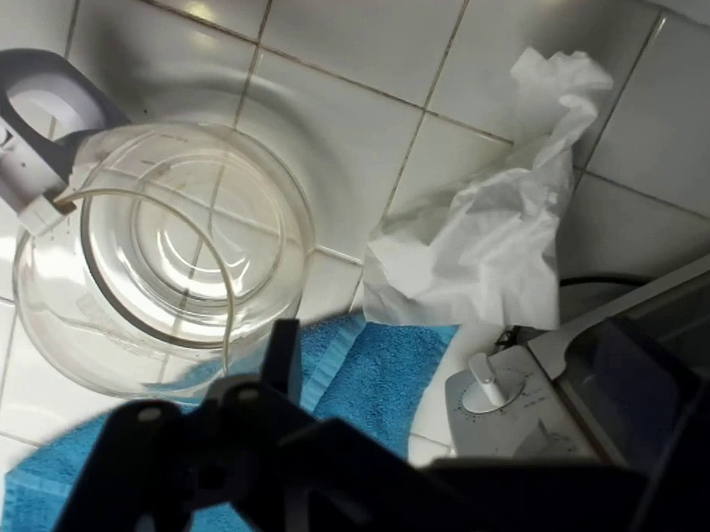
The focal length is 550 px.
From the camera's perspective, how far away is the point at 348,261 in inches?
15.17

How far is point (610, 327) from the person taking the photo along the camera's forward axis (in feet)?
0.510

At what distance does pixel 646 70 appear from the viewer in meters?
0.346

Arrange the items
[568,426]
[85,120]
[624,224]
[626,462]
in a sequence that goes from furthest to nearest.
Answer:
[624,224]
[85,120]
[568,426]
[626,462]

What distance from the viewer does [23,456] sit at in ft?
1.435

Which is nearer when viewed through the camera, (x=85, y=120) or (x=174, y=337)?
(x=85, y=120)

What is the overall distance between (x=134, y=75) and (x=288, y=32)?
0.102 metres

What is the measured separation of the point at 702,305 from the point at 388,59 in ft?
0.795

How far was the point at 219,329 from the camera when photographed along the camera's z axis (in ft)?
1.300

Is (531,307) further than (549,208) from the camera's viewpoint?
Yes

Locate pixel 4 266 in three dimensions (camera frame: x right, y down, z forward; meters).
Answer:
(-0.250, 0.000, 0.392)

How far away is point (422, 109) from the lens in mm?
356

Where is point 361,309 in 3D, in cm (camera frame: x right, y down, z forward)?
(0.5, 3.1, 38.9)

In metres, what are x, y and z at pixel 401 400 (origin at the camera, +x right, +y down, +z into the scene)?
(0.033, 0.098, 0.403)

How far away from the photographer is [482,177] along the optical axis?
35.6 cm

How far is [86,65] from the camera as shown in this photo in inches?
13.80

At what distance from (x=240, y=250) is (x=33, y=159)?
16.6 cm

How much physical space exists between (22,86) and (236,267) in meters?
0.169

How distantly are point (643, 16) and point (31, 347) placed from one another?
471 mm

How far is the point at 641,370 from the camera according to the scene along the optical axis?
0.138 metres

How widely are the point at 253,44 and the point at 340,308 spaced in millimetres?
183

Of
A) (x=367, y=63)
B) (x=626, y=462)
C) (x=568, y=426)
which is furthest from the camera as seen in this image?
(x=367, y=63)

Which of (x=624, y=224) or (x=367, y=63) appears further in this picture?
(x=624, y=224)
